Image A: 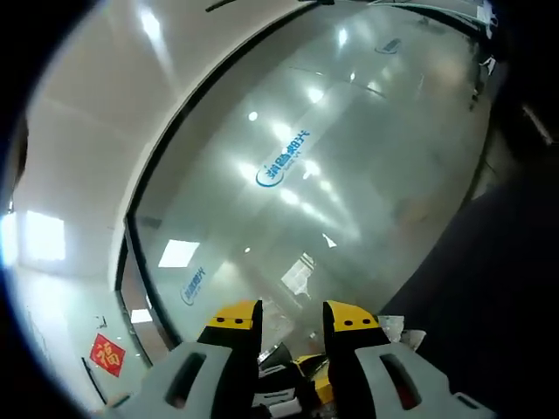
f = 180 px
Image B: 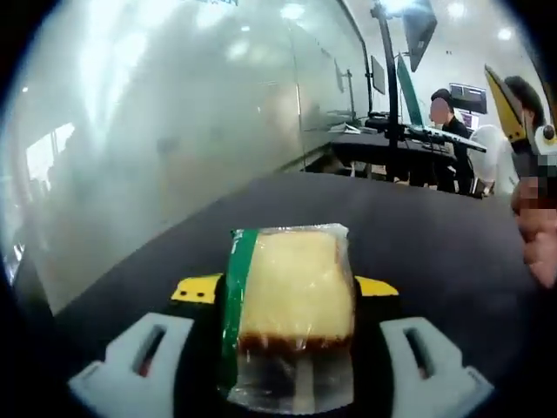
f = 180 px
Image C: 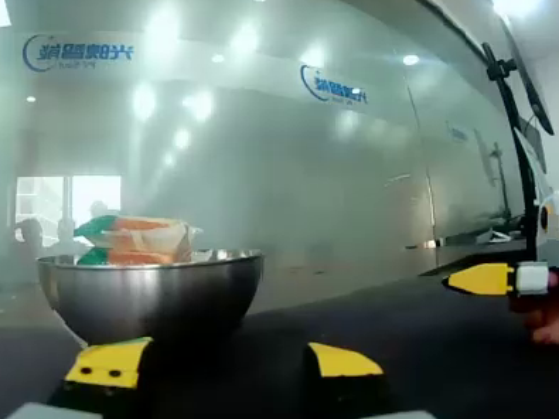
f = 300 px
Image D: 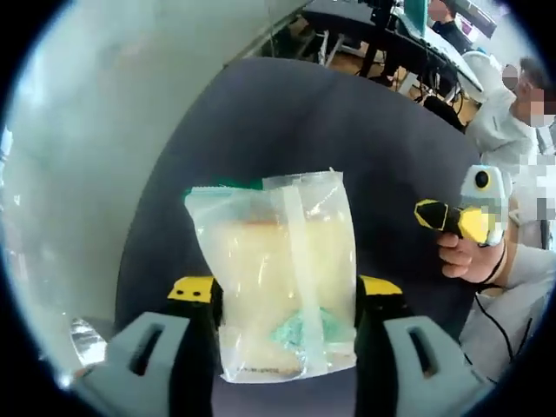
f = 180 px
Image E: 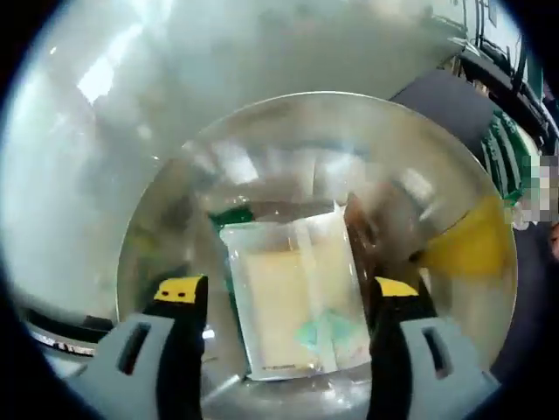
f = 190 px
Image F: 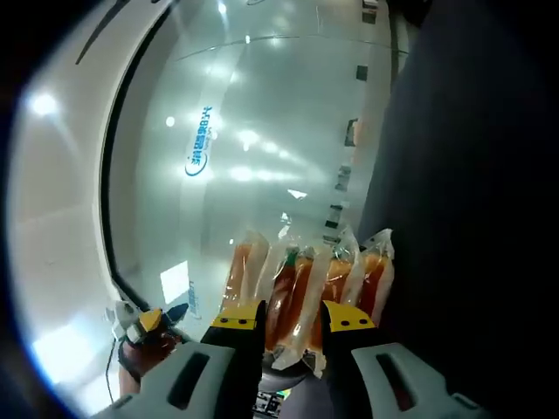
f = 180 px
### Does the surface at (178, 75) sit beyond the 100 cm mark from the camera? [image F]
No.

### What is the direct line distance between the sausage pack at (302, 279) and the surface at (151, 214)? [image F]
It comes to 78 cm.

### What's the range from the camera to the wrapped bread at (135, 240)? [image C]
27 cm.

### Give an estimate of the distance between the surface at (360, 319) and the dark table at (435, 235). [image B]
Best guess: 23 cm.

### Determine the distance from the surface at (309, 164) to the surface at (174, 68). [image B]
Close to 65 cm.

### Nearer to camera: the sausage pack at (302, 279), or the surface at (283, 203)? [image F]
The sausage pack at (302, 279) is in front.

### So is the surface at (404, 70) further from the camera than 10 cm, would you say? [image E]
Yes.

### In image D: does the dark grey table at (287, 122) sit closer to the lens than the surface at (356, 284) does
No.

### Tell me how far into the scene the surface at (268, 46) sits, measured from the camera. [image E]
About 14 cm.

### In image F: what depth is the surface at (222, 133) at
I'd say 51 cm.

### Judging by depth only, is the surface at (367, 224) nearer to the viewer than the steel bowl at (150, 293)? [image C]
No.

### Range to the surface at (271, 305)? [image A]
Somewhere near 54 cm.

